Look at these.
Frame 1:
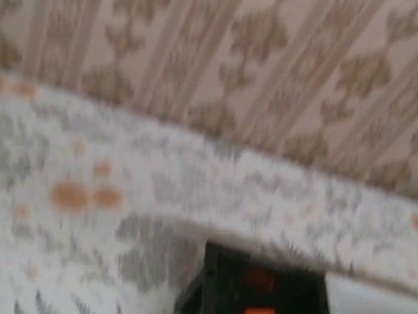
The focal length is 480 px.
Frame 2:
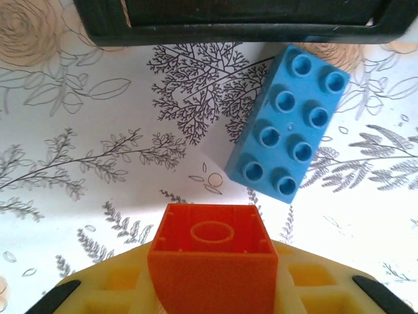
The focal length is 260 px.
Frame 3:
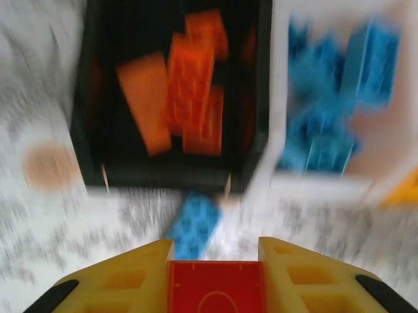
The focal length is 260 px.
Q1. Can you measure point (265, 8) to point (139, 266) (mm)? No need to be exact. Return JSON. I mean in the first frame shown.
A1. {"result_mm": 303}

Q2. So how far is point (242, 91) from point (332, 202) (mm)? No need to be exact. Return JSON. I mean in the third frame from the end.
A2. {"result_mm": 198}

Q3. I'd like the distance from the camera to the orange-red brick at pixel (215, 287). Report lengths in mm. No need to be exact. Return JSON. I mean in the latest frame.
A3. {"result_mm": 77}

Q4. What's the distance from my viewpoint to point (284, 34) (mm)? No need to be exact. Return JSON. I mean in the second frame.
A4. {"result_mm": 93}

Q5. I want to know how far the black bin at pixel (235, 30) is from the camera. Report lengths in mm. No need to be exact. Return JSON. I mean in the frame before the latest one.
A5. {"result_mm": 90}

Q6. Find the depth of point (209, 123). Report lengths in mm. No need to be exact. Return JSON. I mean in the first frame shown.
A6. {"result_mm": 635}

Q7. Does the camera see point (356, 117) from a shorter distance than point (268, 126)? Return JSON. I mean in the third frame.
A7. {"result": false}

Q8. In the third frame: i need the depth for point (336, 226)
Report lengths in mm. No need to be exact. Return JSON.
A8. {"result_mm": 249}

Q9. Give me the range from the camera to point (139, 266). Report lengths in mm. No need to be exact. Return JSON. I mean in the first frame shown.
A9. {"result_mm": 471}

